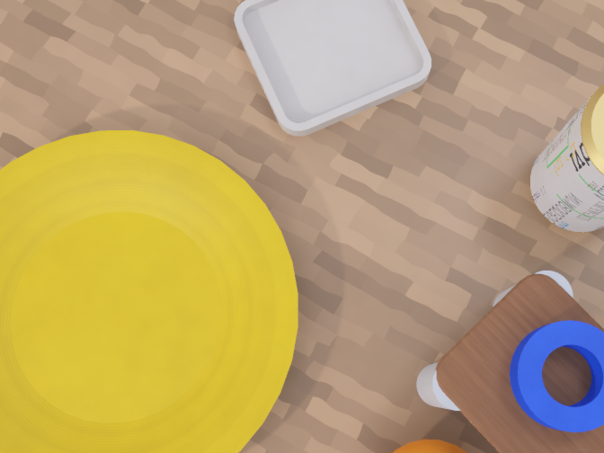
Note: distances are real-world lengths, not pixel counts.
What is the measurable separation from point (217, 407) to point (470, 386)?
0.166 metres

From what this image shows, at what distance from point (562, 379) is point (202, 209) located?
251 millimetres

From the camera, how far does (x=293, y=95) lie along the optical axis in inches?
21.65

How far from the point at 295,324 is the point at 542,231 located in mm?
179

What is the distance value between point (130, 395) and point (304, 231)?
15.5 centimetres

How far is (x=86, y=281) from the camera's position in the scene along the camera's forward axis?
52.8cm

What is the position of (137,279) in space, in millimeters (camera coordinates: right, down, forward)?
(-109, 35, 527)

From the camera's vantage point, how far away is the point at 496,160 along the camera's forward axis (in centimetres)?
53.8

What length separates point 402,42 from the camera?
555 millimetres

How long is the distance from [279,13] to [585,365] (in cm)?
31.7

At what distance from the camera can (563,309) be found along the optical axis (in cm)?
43.0

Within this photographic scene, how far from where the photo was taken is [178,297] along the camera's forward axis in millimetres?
524

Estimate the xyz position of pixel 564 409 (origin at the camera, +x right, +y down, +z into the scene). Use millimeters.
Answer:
(135, 94, 401)

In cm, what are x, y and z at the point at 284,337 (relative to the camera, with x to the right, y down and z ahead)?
(-1.1, 7.0, 49.8)

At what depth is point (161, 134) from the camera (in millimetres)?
551

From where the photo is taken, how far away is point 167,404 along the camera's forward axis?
0.510 meters

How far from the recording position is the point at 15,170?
527mm
